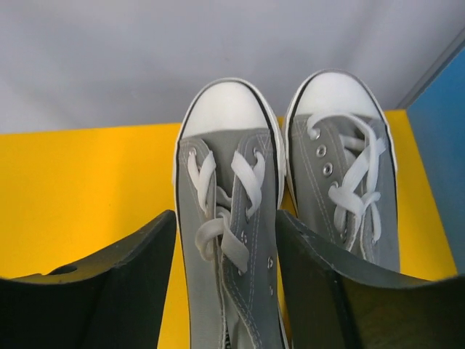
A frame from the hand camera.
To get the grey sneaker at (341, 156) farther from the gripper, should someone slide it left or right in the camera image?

right

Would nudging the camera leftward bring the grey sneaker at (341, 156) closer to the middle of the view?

no

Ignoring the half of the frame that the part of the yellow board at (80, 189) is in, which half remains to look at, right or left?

right

